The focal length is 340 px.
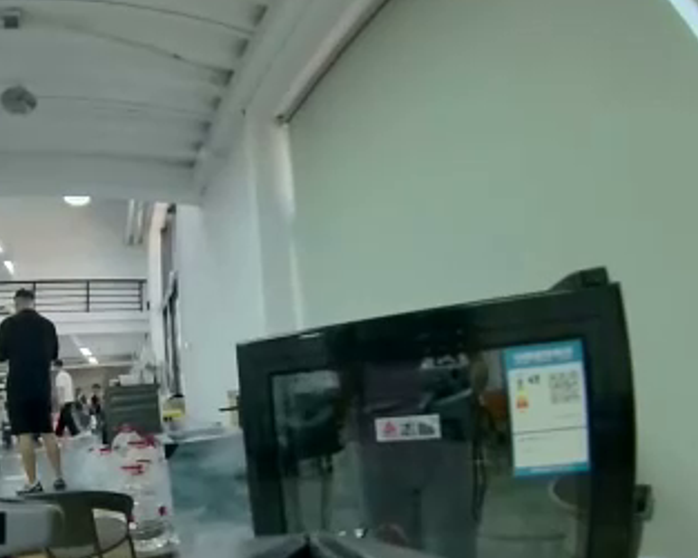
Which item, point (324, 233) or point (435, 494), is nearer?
point (435, 494)

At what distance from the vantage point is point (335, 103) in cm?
165.3

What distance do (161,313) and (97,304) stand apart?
4.085ft

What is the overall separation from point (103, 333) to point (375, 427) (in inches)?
231.71

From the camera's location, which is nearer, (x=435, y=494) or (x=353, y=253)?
(x=435, y=494)

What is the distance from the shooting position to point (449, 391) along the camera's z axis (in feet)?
0.919

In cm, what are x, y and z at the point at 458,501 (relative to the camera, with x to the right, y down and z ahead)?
(10.3, 19.1, 25.1)

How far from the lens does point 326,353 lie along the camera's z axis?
0.322 metres

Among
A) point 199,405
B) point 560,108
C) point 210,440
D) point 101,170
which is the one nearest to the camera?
point 560,108

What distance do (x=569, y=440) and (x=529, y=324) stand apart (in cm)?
10.5

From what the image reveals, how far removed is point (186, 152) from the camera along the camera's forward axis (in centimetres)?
255.8

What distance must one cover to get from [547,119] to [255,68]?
5.326 ft

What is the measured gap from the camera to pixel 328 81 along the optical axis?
1715 mm

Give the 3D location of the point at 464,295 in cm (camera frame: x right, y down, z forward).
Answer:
(35.1, 4.3, 101.3)

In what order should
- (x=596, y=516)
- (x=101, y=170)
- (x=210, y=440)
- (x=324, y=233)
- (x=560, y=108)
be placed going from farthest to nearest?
1. (x=101, y=170)
2. (x=324, y=233)
3. (x=210, y=440)
4. (x=560, y=108)
5. (x=596, y=516)

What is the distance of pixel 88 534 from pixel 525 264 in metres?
1.787

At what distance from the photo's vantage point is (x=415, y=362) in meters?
0.295

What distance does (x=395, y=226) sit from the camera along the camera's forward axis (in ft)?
4.175

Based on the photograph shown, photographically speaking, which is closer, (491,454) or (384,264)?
(491,454)

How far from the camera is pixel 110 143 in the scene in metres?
2.207

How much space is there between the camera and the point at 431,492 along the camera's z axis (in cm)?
26.0

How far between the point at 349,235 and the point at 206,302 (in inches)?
60.76

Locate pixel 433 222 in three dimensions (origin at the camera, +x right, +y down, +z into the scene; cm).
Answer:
(27.9, -19.2, 113.5)
